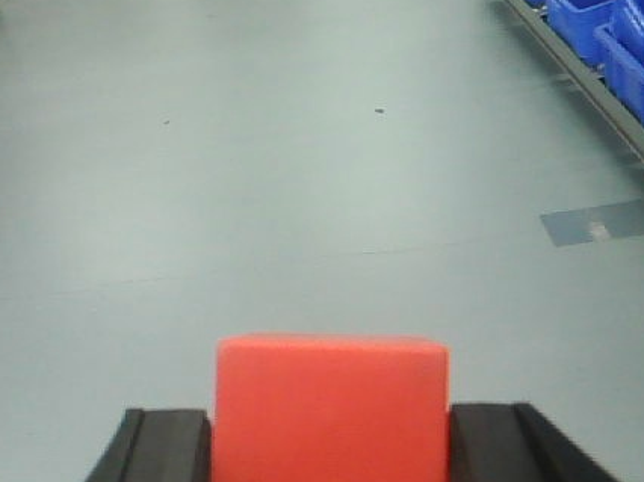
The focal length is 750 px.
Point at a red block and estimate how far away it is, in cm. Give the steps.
Position in the image: (331, 431)
Edges: (212, 458), (446, 463)
Apparent span = sqrt((446 - 212)**2 + (463 - 458)**2) = 234 px
True span ~ 3.5 cm
Distance from the camera = focal length * true span / apparent span = 750 * 3.5 / 234 = 11.2 cm
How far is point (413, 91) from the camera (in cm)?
237.3
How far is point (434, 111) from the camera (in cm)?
224.8
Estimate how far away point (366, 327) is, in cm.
157.5
